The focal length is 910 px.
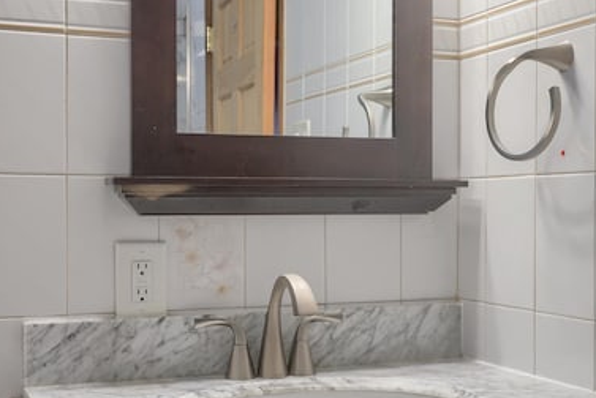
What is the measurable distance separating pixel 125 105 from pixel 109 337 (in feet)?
1.35

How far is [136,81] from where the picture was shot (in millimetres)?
1599

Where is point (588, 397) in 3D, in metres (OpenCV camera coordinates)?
(0.47, 0.32, 1.43)

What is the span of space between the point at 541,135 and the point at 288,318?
22.4 inches

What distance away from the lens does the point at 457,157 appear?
6.06 ft

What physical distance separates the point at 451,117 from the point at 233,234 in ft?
1.68

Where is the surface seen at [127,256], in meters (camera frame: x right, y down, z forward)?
(-0.30, 0.10, 1.62)

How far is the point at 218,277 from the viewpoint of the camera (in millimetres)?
1686

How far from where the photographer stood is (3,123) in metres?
1.56

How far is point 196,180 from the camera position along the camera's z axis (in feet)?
5.16

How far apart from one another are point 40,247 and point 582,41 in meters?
0.98

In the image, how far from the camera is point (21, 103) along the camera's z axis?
5.14 ft

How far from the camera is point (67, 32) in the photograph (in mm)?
1595

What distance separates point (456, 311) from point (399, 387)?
33 cm

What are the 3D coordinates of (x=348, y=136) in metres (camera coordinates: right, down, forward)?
(0.10, -0.12, 1.73)

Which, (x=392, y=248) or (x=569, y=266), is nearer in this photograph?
(x=569, y=266)

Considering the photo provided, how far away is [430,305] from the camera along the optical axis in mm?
1809

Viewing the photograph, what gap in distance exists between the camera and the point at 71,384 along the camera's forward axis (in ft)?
5.12
